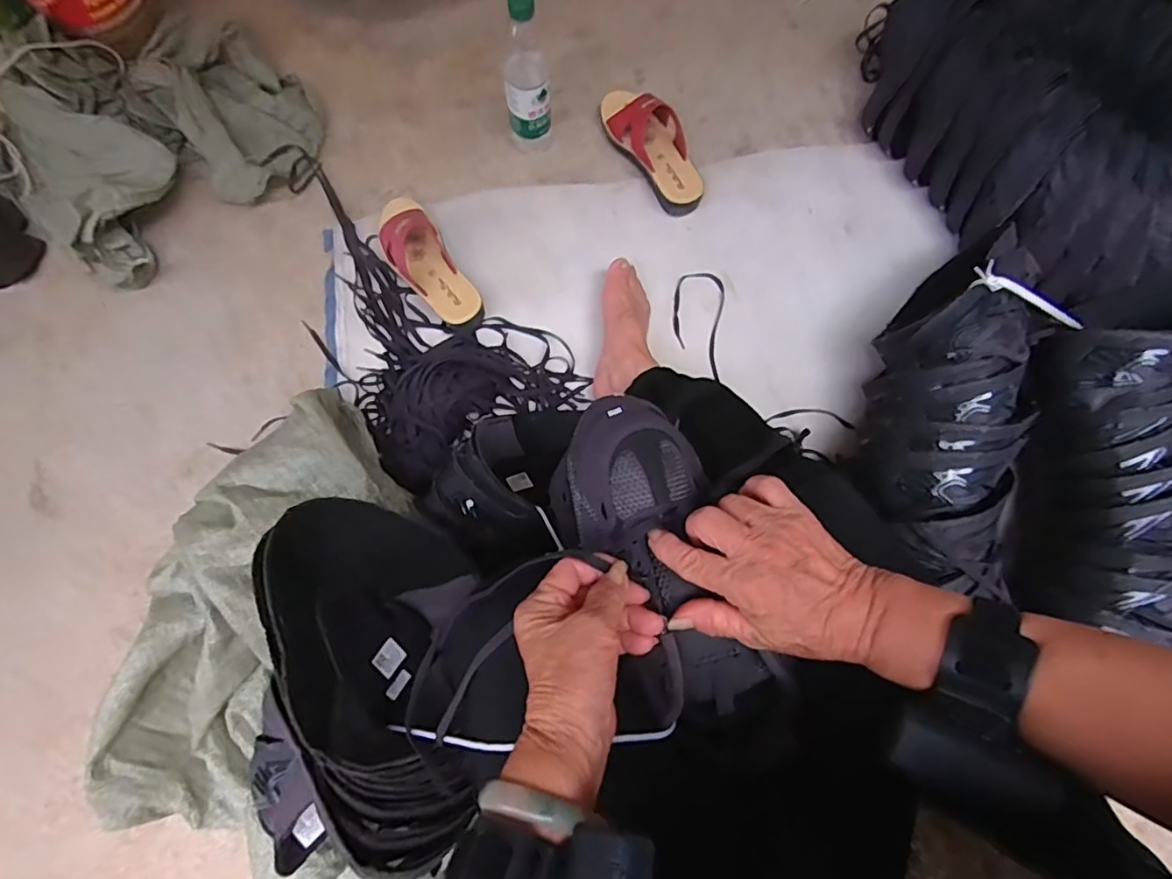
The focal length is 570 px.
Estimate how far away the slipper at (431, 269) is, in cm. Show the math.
Edges: (386, 204), (465, 324)
Physical size parallel to the image plane ~ 20.2 cm
Size in pixels = sqrt((465 - 386)**2 + (324 - 204)**2) = 144 px
Distance = focal length * physical size / size in pixels = 570 * 20.2 / 144 = 80.0 cm
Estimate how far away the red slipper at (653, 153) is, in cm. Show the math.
Edges: (610, 92), (698, 205)
Physical size parallel to the image plane ~ 21.7 cm
Size in pixels = sqrt((698 - 610)**2 + (205 - 92)**2) = 143 px
Distance = focal length * physical size / size in pixels = 570 * 21.7 / 143 = 86.5 cm
